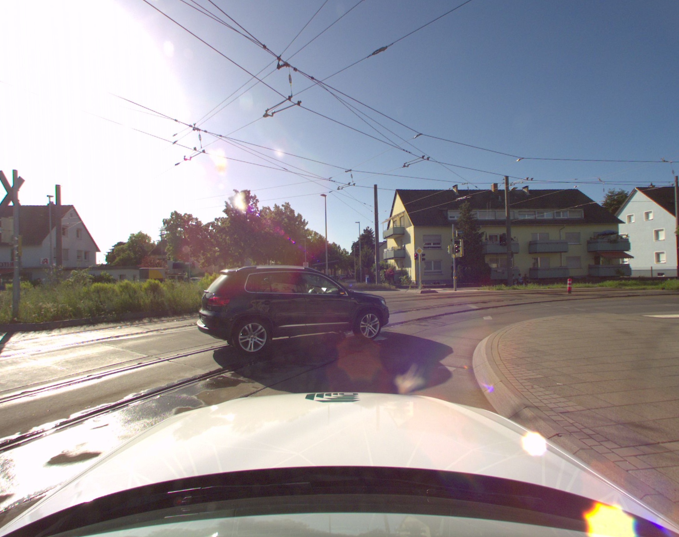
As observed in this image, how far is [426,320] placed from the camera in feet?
31.7

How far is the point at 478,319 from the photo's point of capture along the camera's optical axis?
9900 mm

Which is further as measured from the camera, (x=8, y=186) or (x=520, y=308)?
(x=520, y=308)

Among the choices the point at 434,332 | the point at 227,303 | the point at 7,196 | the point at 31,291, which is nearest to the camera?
the point at 227,303

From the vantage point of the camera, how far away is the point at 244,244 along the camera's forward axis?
146 ft

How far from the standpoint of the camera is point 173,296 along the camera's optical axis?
1253 centimetres

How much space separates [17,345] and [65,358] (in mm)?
1964

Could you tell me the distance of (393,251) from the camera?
127ft

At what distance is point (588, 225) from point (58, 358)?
155 feet

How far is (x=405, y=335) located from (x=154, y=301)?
9.39m

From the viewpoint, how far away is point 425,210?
37.8 metres

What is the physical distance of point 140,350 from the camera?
20.8 feet

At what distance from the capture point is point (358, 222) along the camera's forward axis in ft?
149

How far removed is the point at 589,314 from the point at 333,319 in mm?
7882

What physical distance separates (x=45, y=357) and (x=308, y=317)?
5.02 m

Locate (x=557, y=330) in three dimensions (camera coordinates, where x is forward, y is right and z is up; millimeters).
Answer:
(6934, 4538, -1284)

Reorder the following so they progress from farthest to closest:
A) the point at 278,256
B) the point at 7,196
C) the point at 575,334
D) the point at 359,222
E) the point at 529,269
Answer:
1. the point at 278,256
2. the point at 359,222
3. the point at 529,269
4. the point at 7,196
5. the point at 575,334

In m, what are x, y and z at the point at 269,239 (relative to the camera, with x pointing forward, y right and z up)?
(46.82, -10.33, 4.26)

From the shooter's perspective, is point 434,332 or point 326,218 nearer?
point 434,332

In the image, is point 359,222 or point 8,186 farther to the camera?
point 359,222

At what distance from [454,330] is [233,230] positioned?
37784 mm

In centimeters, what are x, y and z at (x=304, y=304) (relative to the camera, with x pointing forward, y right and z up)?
(649, -73, -72)

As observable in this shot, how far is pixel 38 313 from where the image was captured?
967cm
